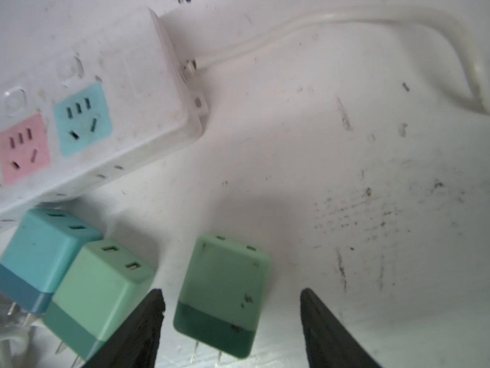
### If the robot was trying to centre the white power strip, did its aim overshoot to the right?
yes

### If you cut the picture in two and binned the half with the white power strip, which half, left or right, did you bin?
left

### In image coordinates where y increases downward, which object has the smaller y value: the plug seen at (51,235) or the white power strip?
the white power strip

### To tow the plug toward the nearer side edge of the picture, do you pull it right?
no

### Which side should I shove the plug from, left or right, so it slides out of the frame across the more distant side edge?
left

